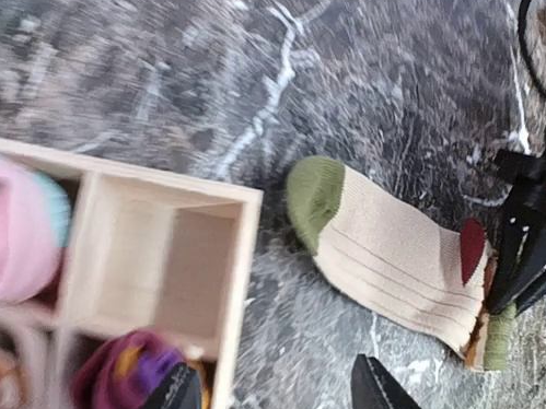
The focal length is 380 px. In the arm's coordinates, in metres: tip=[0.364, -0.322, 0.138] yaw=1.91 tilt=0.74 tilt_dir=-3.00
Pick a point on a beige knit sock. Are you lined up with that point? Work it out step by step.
Beige knit sock: at (373, 245)
Where the gripper would land, going straight down: (241, 334)
Error right in the image ≈ 0.083 m
Error up in the image ≈ 0.052 m
Image right, in the arm's axes = (cos(yaw), sin(yaw)) = (cos(1.91), sin(1.91)) = (-0.333, 0.943)
Image up, in the arm's axes = (-sin(yaw), cos(yaw)) = (-0.943, -0.333)
Move = error right * image right + error up * image up = 0.083 * (-0.333, 0.943) + 0.052 * (-0.943, -0.333) = (-0.077, 0.061) m
Target = tip + move = (0.364, -0.322) + (-0.077, 0.061) = (0.287, -0.261) m
Length of the move = sqrt((-0.077)^2 + 0.061^2) = 0.098 m
Lined up (within 0.02 m)? 0.098 >= 0.02, so no
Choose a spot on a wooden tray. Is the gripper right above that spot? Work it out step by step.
Wooden tray: at (160, 250)
Where the gripper would land, going straight down: (241, 334)
Error right in the image ≈ -0.047 m
Error up in the image ≈ 0.048 m
Image right, in the arm's axes = (cos(yaw), sin(yaw)) = (cos(1.91), sin(1.91)) = (-0.333, 0.943)
Image up, in the arm's axes = (-sin(yaw), cos(yaw)) = (-0.943, -0.333)
Move = error right * image right + error up * image up = -0.047 * (-0.333, 0.943) + 0.048 * (-0.943, -0.333) = (-0.030, -0.060) m
Target = tip + move = (0.364, -0.322) + (-0.030, -0.060) = (0.334, -0.382) m
Length of the move = sqrt((-0.030)^2 + (-0.060)^2) = 0.067 m
Lined up (within 0.02 m)? 0.067 >= 0.02, so no
